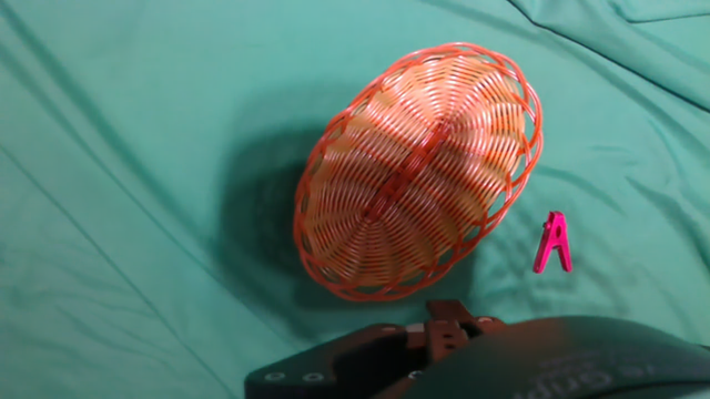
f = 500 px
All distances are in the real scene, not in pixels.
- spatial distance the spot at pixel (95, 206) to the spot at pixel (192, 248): 0.082 m
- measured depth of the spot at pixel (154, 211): 0.408 m
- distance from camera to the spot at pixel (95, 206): 0.404 m
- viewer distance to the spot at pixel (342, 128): 0.371 m
